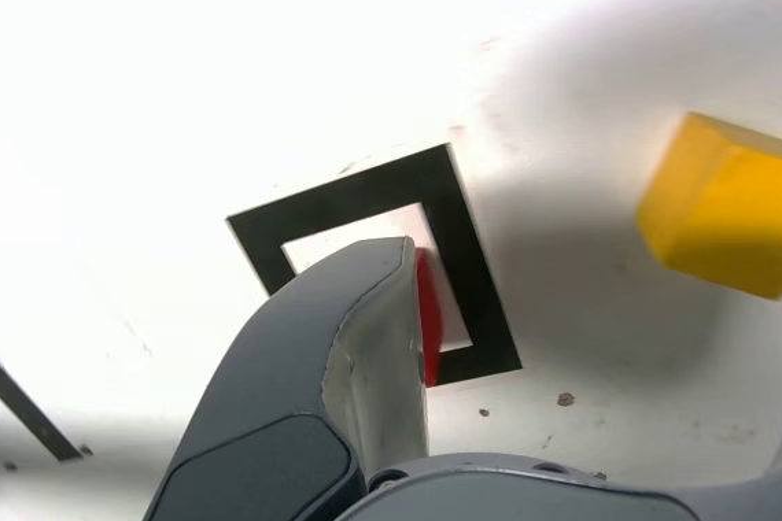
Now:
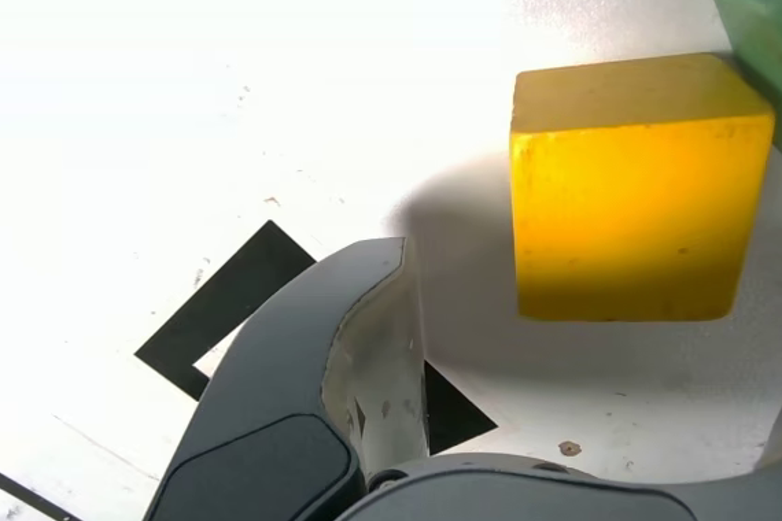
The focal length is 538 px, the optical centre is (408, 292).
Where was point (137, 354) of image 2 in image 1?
[229, 219]
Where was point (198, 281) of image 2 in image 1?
[343, 172]
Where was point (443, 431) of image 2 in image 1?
[477, 360]
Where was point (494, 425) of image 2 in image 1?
[520, 367]
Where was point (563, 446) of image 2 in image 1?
[561, 396]
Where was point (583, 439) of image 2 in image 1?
[580, 393]
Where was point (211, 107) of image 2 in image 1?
[458, 41]
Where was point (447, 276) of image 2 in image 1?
[556, 235]
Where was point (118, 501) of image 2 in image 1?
[83, 366]
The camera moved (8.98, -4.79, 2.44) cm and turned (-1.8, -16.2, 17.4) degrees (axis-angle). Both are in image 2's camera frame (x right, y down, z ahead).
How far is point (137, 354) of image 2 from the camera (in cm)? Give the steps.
Match in image 1: (229, 219)
Lens distortion: small
Corrected for the turn = (229, 219) rotated by (1.8, 16.2, -17.4) degrees = (370, 238)
Shift in x = 370 − 137 = 233 px
Pixels from centre = 370 − 408 = -38 px
Depth = (focal length × move right − pixels from centre × move ahead) ÷ shift = (538 × 8.98 − (-38) × 2.44) ÷ 233 = (4831.24 − (-92.72)) ÷ 233 = 4923.96 ÷ 233 = 21.1 cm
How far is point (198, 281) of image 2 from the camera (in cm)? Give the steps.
Match in image 1: (343, 172)
Lens distortion: small
Corrected for the turn = (343, 172) rotated by (1.8, 16.2, -17.4) degrees = (458, 157)
Shift in x = 458 − 198 = 260 px
Pixels from centre = 458 − 408 = 50 px
Depth = (focal length × move right − pixels from centre × move ahead) ÷ shift = (538 × 8.98 − 50 × 2.44) ÷ 260 = (4831.24 − 122) ÷ 260 = 4709.24 ÷ 260 = 18.1 cm
